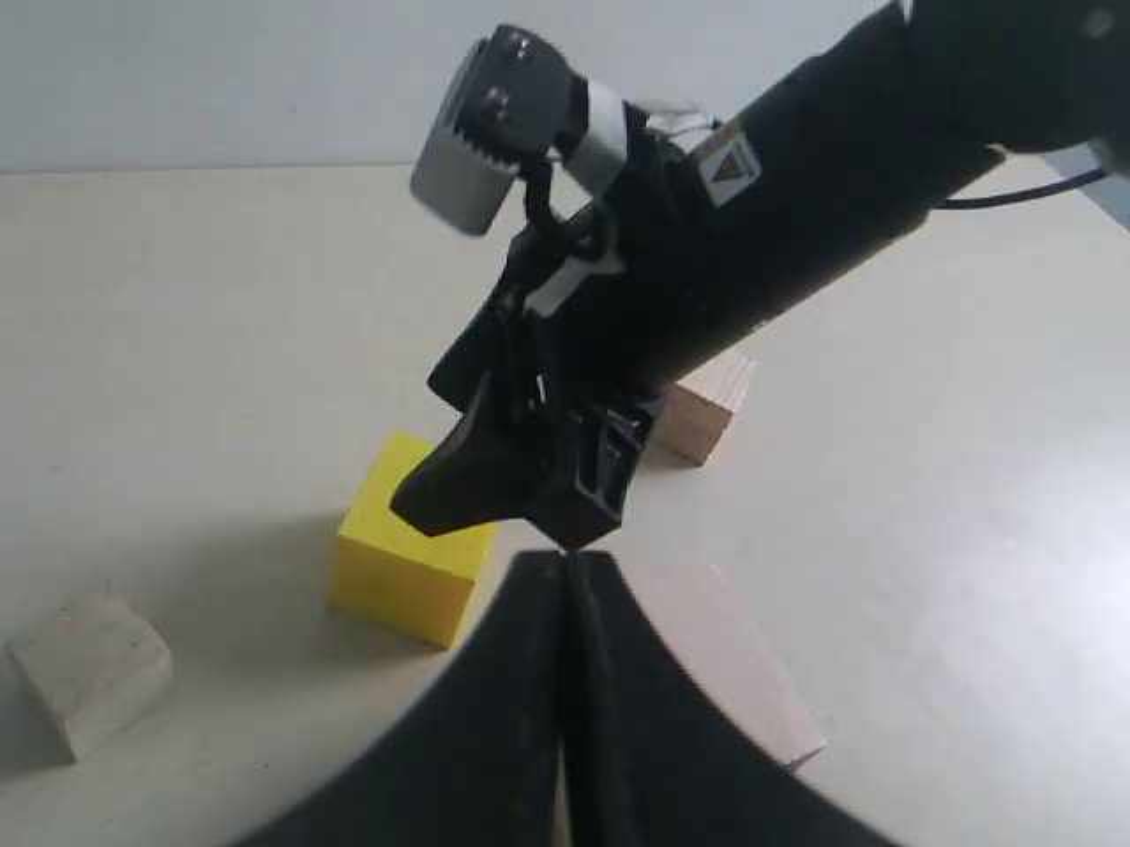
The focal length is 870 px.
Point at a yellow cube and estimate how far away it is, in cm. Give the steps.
Position in the image: (408, 547)
Edges: (349, 511), (485, 566)
Size in pixels = sqrt((485 - 349)^2 + (566 - 511)^2) = 147 px
Actual size: about 6.1 cm
Distance = focal length * actual size / size in pixels = 870 * 6.1 / 147 = 36.1 cm
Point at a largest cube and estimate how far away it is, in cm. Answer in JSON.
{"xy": [742, 660], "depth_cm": 33.3}
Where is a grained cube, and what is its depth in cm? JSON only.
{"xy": [707, 404], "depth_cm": 48.0}
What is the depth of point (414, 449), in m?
0.391
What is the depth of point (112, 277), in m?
0.501
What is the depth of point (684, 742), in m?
0.073
